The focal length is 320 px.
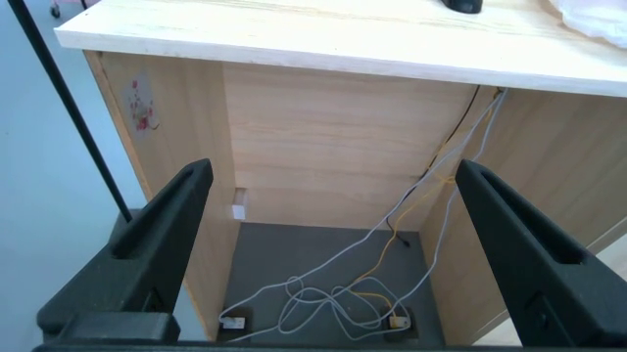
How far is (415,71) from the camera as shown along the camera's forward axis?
0.28 meters

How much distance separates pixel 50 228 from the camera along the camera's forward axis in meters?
1.22

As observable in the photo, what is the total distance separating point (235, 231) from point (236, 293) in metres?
0.22

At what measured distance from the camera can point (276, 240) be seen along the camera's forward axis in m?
1.32

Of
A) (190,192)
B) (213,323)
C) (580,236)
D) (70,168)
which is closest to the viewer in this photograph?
(190,192)

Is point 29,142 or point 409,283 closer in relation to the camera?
point 409,283

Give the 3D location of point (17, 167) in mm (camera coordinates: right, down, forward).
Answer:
(-1212, -57, 1333)

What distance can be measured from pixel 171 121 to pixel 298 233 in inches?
34.93

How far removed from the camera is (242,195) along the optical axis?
1.18 meters

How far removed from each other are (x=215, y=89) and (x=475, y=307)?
0.94m

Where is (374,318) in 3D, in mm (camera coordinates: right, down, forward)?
(210, 480, 1148)

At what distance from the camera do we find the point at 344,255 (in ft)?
4.24

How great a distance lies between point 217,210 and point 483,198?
85.0 cm

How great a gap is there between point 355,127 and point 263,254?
613 mm

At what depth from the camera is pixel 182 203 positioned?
0.11 m

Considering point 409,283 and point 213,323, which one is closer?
point 213,323

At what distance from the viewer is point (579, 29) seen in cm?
44.1

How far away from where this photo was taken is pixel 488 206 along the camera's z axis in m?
0.12

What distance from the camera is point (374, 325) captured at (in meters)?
1.13

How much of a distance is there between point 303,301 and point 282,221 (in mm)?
335

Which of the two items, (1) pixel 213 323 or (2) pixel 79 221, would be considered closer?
(1) pixel 213 323

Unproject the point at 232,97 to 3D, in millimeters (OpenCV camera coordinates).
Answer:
(-232, -239, 927)

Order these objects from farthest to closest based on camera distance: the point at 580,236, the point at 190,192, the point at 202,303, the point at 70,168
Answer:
the point at 70,168, the point at 202,303, the point at 580,236, the point at 190,192
